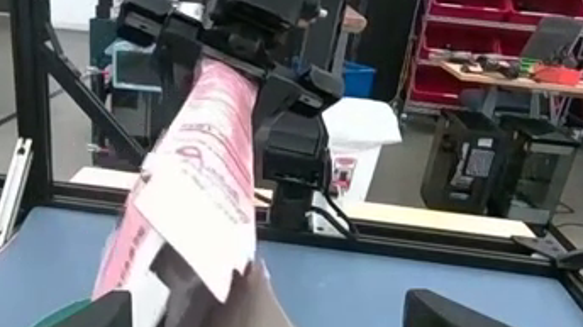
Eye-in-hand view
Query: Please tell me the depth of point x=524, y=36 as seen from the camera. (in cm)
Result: 405.3
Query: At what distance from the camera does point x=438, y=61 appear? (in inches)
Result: 136.4
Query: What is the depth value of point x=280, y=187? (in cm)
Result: 75.0
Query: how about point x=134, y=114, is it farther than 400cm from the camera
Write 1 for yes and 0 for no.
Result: 0
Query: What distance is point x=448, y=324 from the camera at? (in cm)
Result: 8.9
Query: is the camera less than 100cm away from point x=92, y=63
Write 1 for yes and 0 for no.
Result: 0
